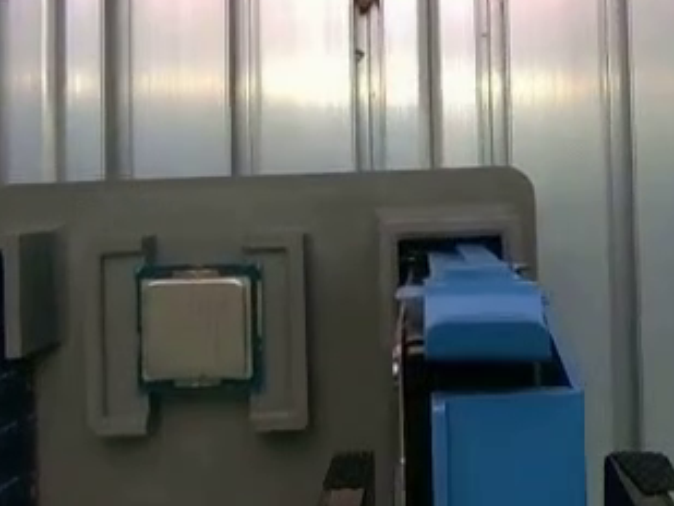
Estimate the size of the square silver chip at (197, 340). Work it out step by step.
Actual size ≈ 3.2 cm
Opposite edges: (197, 273), (197, 384)
Size in pixels = 384 − 273 = 111 px
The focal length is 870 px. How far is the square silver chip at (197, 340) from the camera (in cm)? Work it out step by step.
Distance = focal length × actual size ÷ size in pixels = 870 × 3.2 ÷ 111 = 25.1 cm
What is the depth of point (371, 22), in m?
0.28
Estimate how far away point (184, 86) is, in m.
0.28
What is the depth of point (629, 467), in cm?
14.1
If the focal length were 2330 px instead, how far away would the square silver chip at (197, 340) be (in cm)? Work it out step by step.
Distance = focal length × actual size ÷ size in pixels = 2330 × 3.2 ÷ 111 = 67.2 cm
